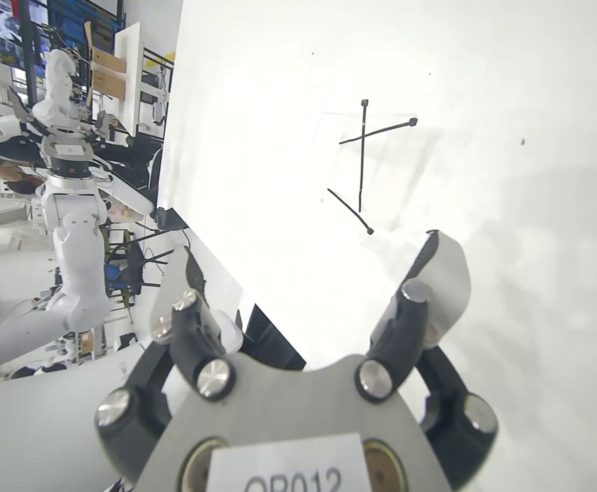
camera-to-point at x=154, y=356 distance: 7.6 cm
sensor-to-point at x=286, y=34 distance: 29.2 cm
farther target (the point at x=379, y=163, the point at x=230, y=85): the point at x=230, y=85
the point at x=296, y=464 depth from viewpoint: 4.3 cm
